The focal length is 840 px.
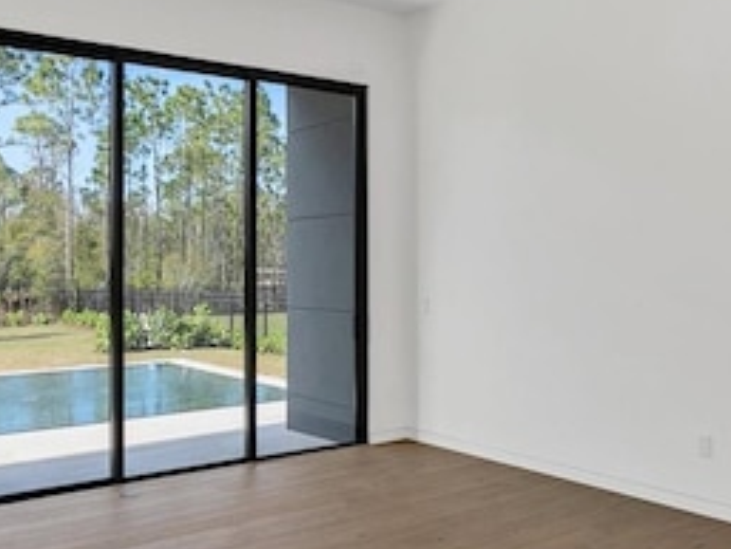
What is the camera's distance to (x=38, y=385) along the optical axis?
5231mm

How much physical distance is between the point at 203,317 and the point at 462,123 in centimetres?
216

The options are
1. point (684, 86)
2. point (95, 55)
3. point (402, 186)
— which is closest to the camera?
point (684, 86)

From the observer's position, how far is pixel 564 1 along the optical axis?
16.4 ft

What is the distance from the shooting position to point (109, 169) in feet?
17.6

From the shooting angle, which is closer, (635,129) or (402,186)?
(635,129)

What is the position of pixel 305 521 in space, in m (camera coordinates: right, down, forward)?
(-0.27, 1.25, 4.41)

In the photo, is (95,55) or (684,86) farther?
(95,55)

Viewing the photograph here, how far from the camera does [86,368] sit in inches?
210

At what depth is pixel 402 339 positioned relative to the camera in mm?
6340

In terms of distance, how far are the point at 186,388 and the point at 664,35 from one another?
12.0 feet

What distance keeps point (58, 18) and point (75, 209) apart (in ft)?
3.55

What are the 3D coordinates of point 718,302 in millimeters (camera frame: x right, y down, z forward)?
(1817, 148, 4049)

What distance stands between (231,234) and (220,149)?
0.56m

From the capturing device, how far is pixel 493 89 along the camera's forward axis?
558 centimetres

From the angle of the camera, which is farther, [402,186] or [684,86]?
[402,186]

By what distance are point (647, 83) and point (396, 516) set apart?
2709 millimetres

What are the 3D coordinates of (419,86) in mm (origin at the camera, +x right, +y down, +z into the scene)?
(437, -1421, 6309)

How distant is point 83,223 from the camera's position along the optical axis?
5300 mm

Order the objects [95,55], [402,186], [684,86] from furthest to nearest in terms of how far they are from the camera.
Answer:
1. [402,186]
2. [95,55]
3. [684,86]

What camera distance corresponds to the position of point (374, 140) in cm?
622

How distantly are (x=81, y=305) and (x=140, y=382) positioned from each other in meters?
0.58

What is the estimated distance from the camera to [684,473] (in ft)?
14.0
